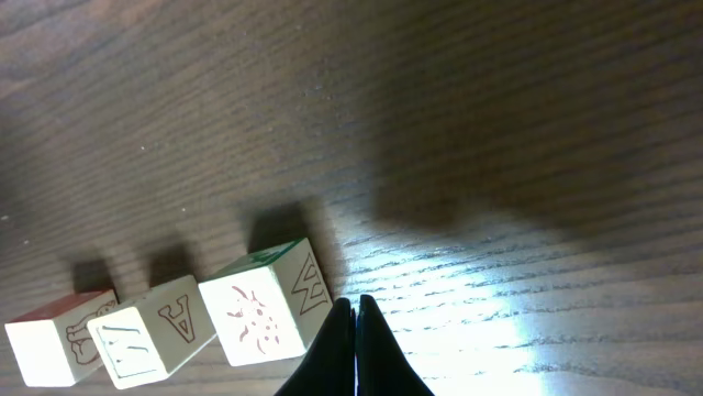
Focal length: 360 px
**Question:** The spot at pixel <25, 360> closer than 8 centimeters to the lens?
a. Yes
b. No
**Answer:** b. No

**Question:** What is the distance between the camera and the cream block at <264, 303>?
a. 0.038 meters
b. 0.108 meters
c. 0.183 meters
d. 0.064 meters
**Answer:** b. 0.108 meters

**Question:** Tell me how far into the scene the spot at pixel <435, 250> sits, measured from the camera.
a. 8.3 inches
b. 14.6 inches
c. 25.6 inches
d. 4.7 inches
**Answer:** d. 4.7 inches

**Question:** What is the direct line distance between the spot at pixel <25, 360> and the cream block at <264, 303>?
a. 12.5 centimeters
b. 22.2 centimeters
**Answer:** a. 12.5 centimeters

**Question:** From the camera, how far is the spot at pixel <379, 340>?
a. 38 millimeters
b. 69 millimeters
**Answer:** b. 69 millimeters

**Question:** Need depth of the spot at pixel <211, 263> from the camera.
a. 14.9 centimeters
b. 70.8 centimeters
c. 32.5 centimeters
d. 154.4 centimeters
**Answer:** a. 14.9 centimeters

